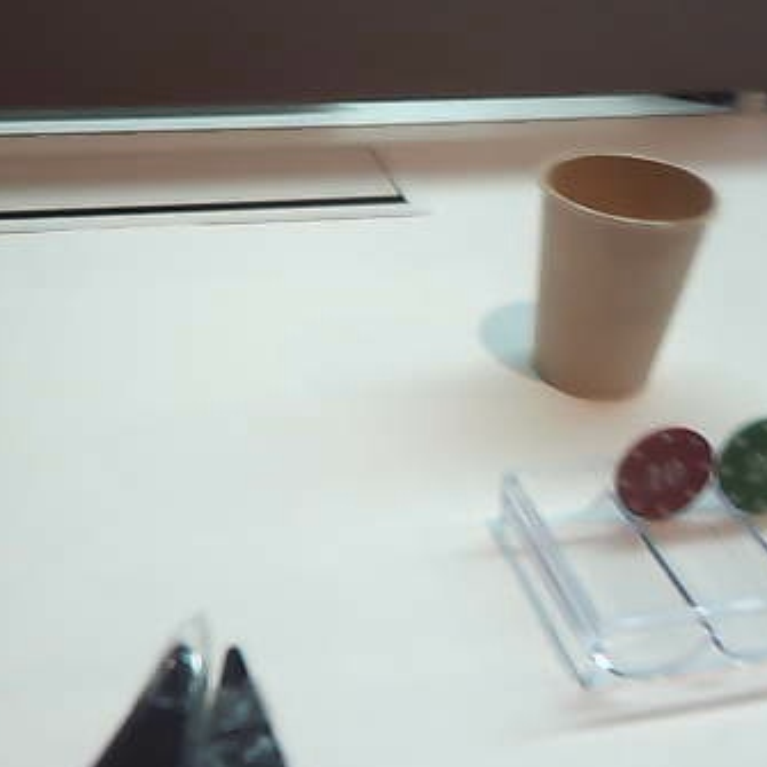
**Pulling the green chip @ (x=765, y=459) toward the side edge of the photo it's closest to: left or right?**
right

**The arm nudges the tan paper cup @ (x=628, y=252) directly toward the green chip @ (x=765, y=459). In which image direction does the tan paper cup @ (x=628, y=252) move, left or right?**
right

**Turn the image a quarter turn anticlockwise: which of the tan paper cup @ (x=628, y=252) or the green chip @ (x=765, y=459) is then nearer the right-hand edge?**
the green chip

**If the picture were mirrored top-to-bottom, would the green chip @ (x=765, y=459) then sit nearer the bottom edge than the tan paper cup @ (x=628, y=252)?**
no

